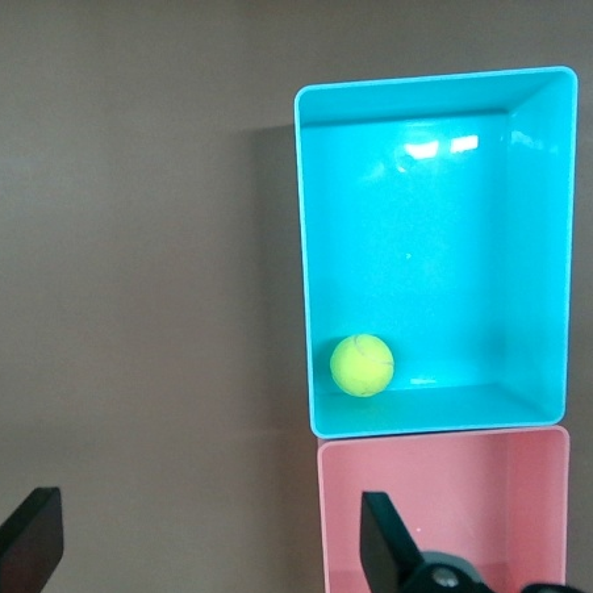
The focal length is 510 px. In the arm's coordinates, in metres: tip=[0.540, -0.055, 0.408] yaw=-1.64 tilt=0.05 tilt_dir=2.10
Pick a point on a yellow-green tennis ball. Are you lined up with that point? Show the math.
Yellow-green tennis ball: pixel (360, 360)
Going straight down, the gripper lands at: (249, 318)
Offset right in the picture ≈ 0.114 m
Offset up in the picture ≈ -0.035 m
Picture right, in the arm's axes = (cos(yaw), sin(yaw)) = (cos(-1.64), sin(-1.64)) = (-0.069, -0.998)
Picture up, in the arm's axes = (-sin(yaw), cos(yaw)) = (0.998, -0.069)
Move = offset right · picture right + offset up · picture up = 0.114 · (-0.069, -0.998) + (-0.035) · (0.998, -0.069) = (-0.043, -0.111) m
Goal = tip + move = (0.540, -0.055) + (-0.043, -0.111) = (0.497, -0.166) m
Length of the move = √((-0.043)² + (-0.111)²) = 0.119 m
Lined up (within 0.02 m)? 0.119 ≥ 0.02, so no
